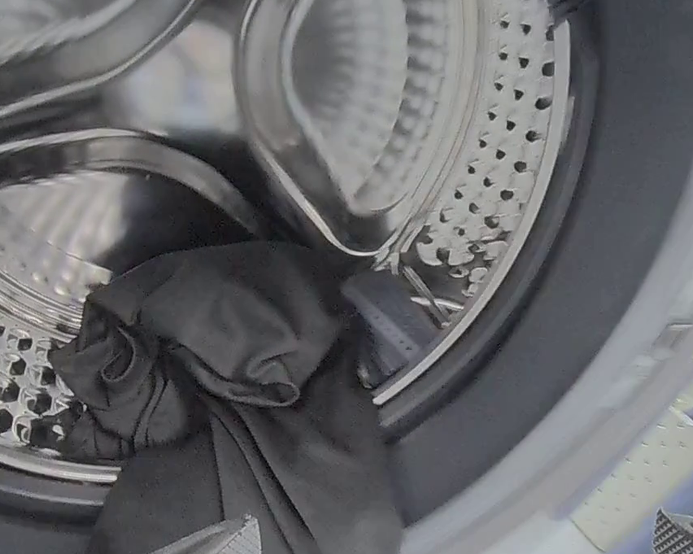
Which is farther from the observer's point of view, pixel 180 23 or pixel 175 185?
pixel 175 185

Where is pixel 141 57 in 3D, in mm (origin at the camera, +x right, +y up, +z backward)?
(-144, 148, -267)

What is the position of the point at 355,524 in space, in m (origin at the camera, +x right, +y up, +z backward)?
(0.000, -0.108, -0.169)

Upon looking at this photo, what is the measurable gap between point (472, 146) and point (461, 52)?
92 millimetres

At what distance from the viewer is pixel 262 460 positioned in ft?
0.638

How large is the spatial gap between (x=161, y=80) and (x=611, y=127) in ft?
0.937

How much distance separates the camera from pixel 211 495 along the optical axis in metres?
0.180

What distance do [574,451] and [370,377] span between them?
12.6cm

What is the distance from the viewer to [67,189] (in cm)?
31.9

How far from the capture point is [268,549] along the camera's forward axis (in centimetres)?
16.0

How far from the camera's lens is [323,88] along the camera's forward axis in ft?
1.108

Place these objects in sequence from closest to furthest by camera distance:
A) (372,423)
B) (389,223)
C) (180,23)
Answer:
1. (372,423)
2. (180,23)
3. (389,223)

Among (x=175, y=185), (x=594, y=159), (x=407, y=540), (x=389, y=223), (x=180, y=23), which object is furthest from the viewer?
(x=389, y=223)

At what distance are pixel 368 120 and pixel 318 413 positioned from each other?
0.271m

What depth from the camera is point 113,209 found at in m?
0.340

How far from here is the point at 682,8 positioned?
0.072 meters

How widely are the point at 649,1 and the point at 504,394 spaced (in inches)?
6.42

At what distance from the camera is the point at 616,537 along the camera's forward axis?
47.1cm

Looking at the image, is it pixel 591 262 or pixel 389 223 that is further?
pixel 389 223

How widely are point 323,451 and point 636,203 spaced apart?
0.173 m

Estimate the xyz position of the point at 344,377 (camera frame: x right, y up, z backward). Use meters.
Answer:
(-0.002, -0.057, -0.239)

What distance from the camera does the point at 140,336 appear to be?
0.266 metres

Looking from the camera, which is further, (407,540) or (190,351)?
(190,351)
